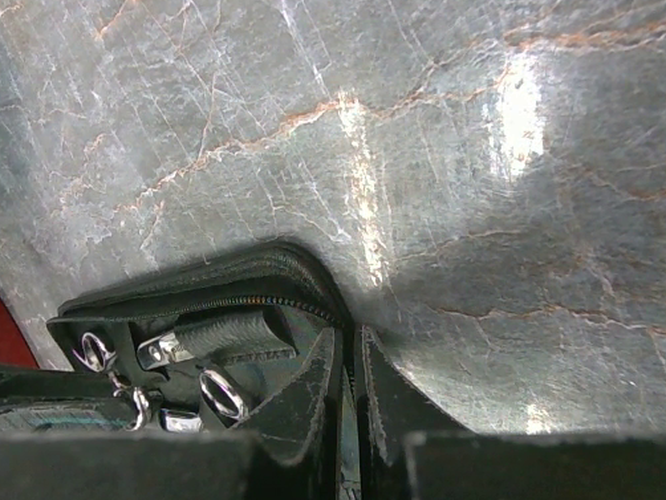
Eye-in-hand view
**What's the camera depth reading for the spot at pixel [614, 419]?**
11.1 cm.

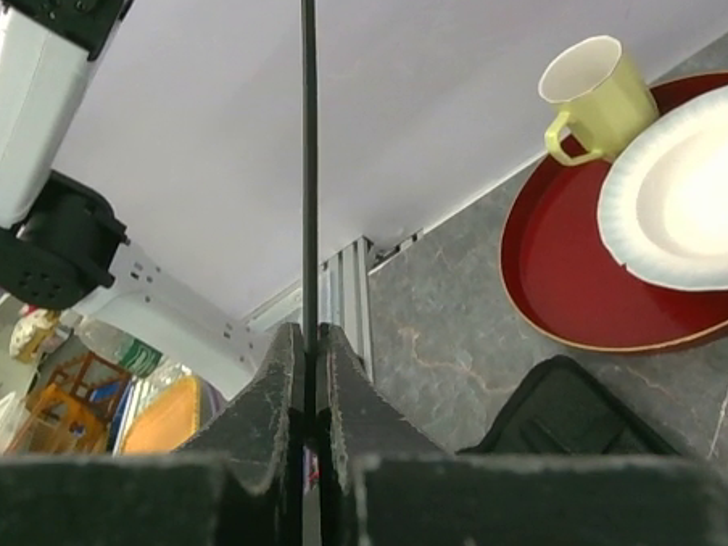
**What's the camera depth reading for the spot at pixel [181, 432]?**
91.5 cm.

